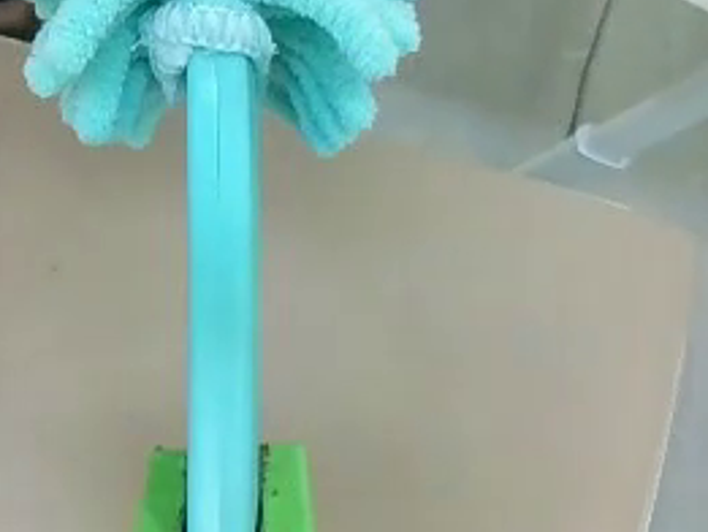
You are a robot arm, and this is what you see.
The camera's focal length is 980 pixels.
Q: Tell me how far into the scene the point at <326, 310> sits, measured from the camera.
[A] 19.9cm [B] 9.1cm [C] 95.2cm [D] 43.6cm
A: [D] 43.6cm
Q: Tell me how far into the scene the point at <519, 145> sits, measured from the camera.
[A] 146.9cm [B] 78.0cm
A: [A] 146.9cm
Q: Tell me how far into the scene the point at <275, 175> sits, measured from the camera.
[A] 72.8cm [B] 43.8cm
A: [B] 43.8cm
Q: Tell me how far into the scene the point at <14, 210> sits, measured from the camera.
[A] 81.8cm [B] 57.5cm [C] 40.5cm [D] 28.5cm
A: [C] 40.5cm
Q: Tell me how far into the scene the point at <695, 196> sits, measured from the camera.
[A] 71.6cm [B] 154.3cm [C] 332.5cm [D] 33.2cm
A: [B] 154.3cm
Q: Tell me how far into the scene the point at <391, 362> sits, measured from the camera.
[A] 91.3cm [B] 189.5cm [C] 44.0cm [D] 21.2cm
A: [C] 44.0cm
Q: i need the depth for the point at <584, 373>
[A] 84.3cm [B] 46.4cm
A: [B] 46.4cm
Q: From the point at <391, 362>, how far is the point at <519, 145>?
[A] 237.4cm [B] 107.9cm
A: [B] 107.9cm
